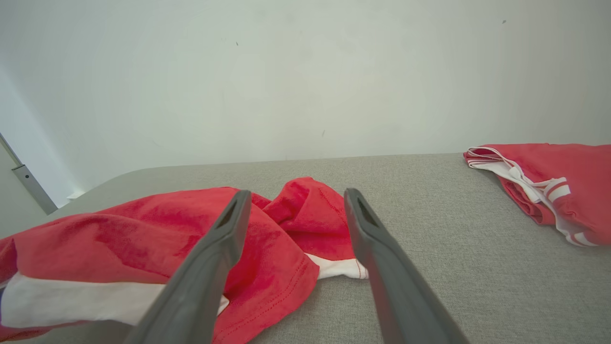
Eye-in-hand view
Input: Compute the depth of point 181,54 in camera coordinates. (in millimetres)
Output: 613 millimetres
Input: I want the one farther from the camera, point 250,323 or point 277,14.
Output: Point 277,14
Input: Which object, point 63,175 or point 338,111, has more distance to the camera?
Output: Point 63,175
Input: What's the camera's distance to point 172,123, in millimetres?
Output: 724 millimetres
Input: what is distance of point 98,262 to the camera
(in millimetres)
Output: 167 millimetres
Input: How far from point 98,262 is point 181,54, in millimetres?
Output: 635 millimetres
